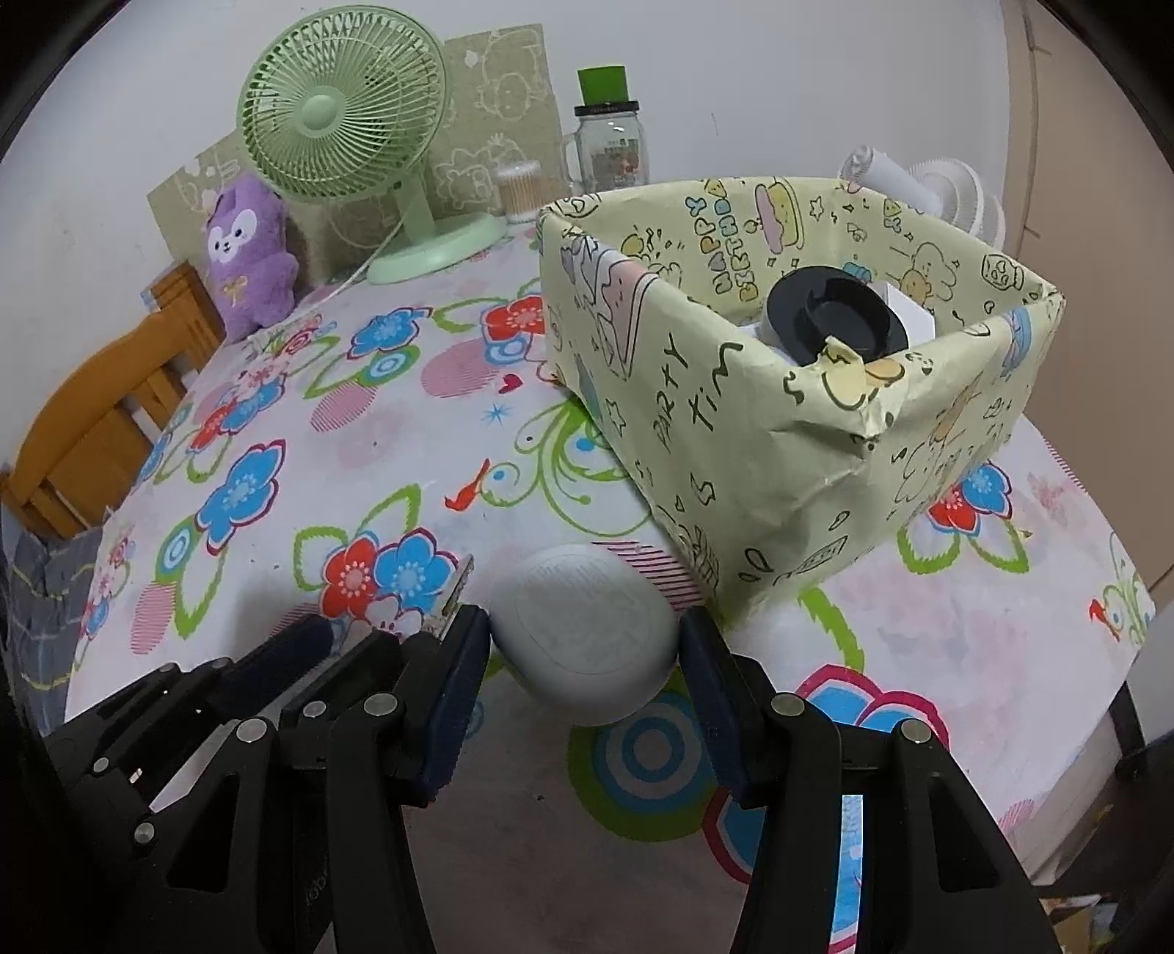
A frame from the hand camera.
(1) Which way, left or right, is the correct direction to pan the camera to centre the yellow paper-wrapped box at (769, 412)? Format: JSON
Solution: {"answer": "right"}
(2) Suppose the yellow paper-wrapped box at (769, 412) gets bumped rightward in the photo. Does that move it toward the centre? Format: JSON
Solution: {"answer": "no"}
(3) Pushing it toward the image centre, which direction does the black round lid at (832, 313) go: left or right? Format: JSON
Solution: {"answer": "left"}
